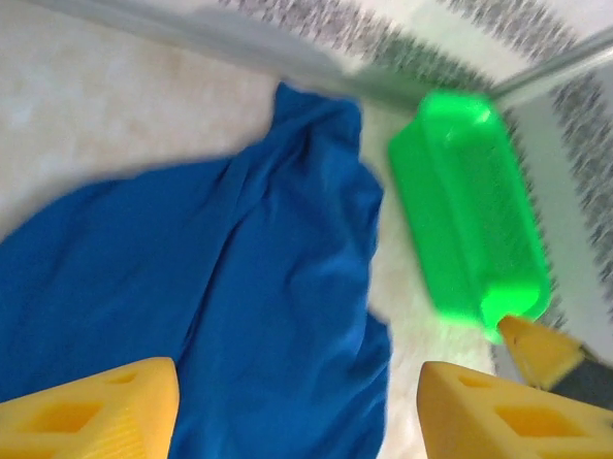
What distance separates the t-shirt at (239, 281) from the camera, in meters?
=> 0.424 meters.
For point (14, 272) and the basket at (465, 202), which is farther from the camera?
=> The basket at (465, 202).
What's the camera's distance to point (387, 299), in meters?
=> 0.579 meters.
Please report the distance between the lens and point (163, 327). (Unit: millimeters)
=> 342 millimeters.
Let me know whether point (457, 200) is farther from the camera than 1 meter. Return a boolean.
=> False
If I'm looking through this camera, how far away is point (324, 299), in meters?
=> 0.484 meters.
